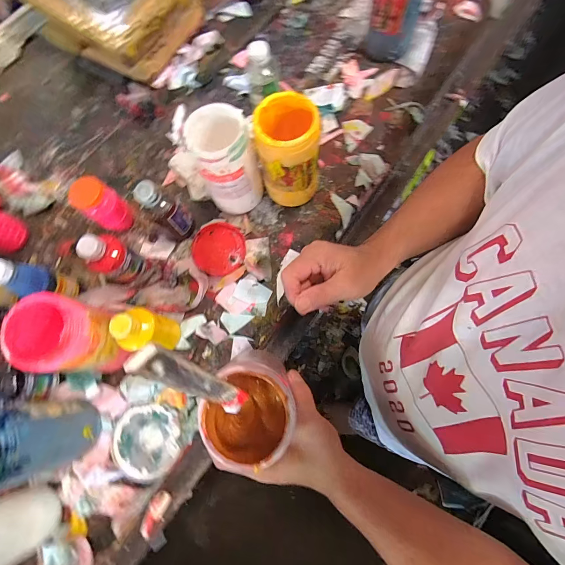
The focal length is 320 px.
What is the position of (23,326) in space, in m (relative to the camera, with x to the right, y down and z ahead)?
(-0.309, 0.053, 0.380)

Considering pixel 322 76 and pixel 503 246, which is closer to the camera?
pixel 503 246

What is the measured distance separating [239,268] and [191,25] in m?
0.558

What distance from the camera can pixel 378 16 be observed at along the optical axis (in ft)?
1.907

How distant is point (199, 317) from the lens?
0.547 metres

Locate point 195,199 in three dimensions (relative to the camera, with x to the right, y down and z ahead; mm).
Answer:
(-164, -158, 601)

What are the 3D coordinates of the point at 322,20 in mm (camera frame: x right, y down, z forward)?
(89, -586, 713)

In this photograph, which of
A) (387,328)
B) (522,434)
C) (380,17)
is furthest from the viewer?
(380,17)

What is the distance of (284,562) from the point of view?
152.5cm

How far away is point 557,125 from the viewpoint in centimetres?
26.5

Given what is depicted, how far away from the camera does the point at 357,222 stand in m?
0.558

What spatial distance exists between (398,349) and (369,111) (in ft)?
1.615

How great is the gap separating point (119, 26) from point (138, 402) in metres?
0.678

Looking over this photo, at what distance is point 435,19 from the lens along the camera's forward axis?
2.177 feet

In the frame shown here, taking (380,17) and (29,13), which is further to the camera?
(29,13)

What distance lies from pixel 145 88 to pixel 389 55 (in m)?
0.506

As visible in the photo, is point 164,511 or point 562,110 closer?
point 562,110

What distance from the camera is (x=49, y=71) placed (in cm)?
70.8

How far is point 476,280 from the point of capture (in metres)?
0.289

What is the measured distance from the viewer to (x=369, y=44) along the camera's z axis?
24.91 inches

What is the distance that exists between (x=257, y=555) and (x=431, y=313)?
69.48 inches

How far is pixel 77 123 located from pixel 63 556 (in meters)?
0.788

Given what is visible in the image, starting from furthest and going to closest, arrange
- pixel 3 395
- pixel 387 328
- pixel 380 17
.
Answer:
pixel 380 17 → pixel 3 395 → pixel 387 328
